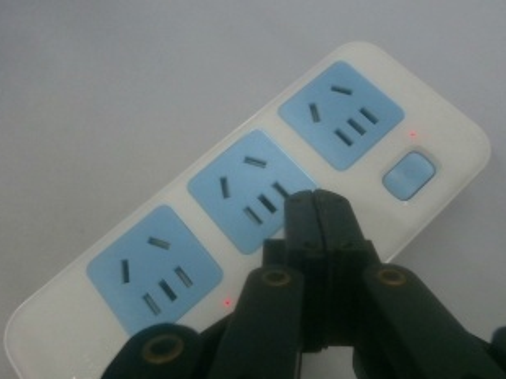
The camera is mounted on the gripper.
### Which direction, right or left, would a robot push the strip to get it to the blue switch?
right

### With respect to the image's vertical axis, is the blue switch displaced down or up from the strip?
up

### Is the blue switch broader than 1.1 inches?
no

